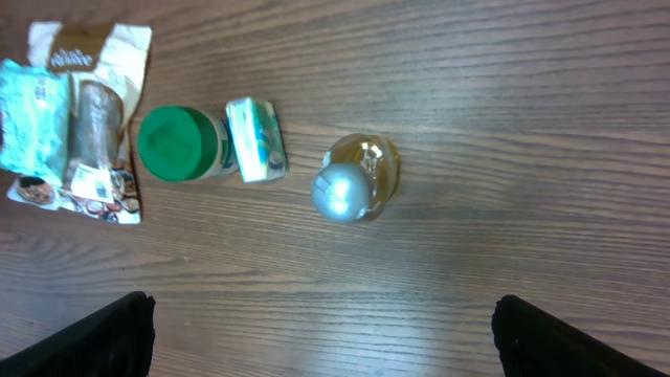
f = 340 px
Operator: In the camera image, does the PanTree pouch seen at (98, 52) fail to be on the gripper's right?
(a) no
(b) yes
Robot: b
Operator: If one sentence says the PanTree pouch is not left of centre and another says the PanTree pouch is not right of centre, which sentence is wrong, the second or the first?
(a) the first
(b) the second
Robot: a
